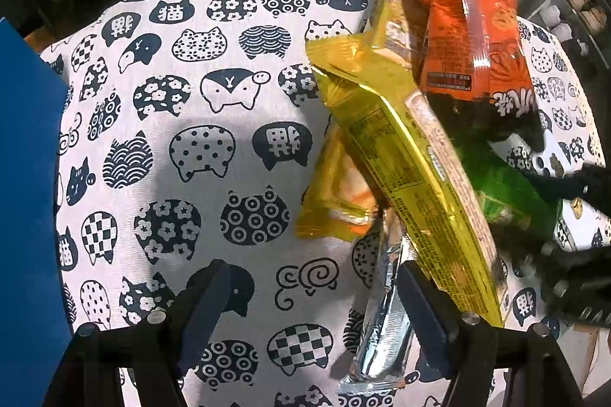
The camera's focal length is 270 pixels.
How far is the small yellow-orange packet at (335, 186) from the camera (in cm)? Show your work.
True size ≈ 3.8 cm
Edges: (311, 178), (376, 201)
Size in pixels = √((376 - 311)² + (201 - 178)²) = 69 px
Depth = focal length × true size / size in pixels = 270 × 3.8 / 69 = 14.9 cm
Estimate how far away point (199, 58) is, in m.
0.17
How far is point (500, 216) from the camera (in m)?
0.14
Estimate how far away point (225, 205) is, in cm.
15.5
